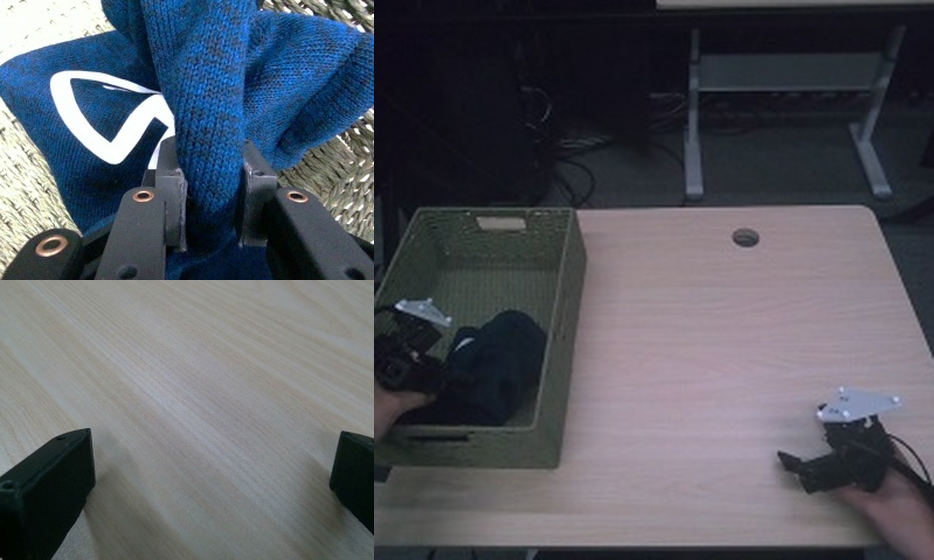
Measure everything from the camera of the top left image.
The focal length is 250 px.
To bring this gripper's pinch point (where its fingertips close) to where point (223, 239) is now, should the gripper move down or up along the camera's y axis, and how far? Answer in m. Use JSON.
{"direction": "down", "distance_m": 0.029}

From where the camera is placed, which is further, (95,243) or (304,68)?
(304,68)

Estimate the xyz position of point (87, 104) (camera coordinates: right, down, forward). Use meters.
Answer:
(-0.052, -0.019, 0.131)

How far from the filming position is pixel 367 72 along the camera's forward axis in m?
0.091

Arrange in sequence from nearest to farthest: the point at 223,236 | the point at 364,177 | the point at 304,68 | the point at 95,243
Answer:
the point at 95,243 < the point at 223,236 < the point at 304,68 < the point at 364,177

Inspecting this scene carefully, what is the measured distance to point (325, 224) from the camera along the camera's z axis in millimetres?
61

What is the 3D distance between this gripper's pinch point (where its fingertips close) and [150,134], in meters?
0.028

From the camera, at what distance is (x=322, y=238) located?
0.186 ft

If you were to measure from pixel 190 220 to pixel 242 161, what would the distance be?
26 millimetres

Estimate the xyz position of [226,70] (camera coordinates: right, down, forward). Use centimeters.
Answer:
(1.2, -2.1, 7.7)

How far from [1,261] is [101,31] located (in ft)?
0.569

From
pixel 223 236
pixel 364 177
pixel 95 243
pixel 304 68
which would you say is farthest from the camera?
pixel 364 177

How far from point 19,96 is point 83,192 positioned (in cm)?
6.9

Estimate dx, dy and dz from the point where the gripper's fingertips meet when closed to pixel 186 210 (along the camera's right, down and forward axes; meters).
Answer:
(-0.008, 0.017, -0.028)

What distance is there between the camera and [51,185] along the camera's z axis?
0.561 feet

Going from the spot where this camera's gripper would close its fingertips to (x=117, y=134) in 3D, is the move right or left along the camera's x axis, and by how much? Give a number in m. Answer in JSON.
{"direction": "left", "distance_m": 0.041}

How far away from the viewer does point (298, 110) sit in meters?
0.130

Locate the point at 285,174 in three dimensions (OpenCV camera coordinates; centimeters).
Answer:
(7.3, 2.6, 19.0)

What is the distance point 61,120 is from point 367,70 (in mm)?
132

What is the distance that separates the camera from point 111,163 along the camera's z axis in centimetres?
11.7

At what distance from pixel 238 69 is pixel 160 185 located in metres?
0.042

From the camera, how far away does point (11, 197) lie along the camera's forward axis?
0.545 ft

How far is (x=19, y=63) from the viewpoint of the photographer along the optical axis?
0.150 metres

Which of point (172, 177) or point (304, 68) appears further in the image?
point (304, 68)

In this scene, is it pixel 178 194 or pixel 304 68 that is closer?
pixel 178 194

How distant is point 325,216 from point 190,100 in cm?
4.8

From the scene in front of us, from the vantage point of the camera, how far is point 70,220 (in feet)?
0.556
